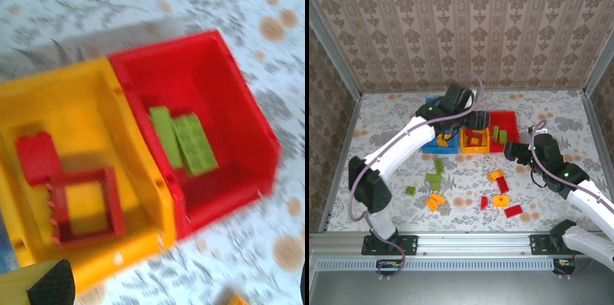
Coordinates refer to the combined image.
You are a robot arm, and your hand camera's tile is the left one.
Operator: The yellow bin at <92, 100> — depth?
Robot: 33.6 cm.
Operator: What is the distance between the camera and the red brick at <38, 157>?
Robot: 29.5 cm.
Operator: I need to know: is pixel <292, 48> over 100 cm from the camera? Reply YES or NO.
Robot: NO.
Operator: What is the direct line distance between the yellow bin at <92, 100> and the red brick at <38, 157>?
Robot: 8.3 cm.
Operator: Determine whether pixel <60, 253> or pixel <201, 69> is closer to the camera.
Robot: Pixel <60, 253>.
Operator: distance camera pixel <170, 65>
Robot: 33.6 cm.
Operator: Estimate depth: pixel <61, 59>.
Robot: 36.3 cm.
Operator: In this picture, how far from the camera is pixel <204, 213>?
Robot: 29.9 cm.
